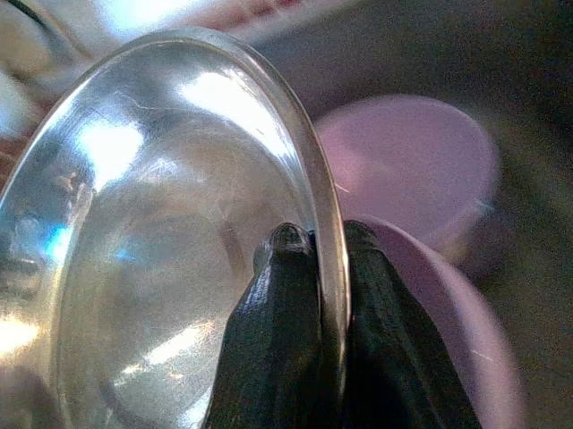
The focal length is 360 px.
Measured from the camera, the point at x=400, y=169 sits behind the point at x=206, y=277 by 14.6 centimeters.
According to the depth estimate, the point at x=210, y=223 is 13.3 centimeters from the camera.
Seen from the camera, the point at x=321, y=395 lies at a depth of 6.5 centimeters.
